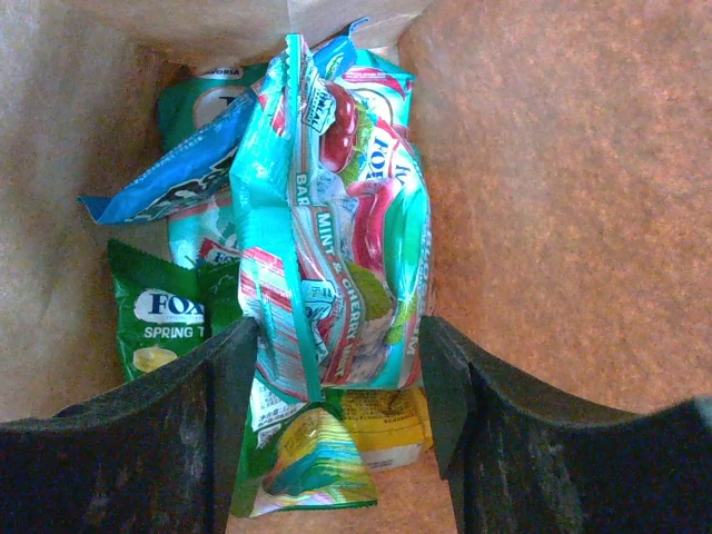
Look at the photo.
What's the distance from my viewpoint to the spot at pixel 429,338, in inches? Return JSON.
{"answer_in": 5.2}
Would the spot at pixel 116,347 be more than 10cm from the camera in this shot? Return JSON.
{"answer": true}
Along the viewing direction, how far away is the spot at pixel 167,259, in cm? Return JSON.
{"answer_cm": 22.4}
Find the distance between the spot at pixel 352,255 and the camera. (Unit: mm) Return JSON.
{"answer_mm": 166}
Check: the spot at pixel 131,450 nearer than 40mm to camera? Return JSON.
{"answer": false}
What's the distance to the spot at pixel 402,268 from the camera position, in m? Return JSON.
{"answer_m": 0.172}
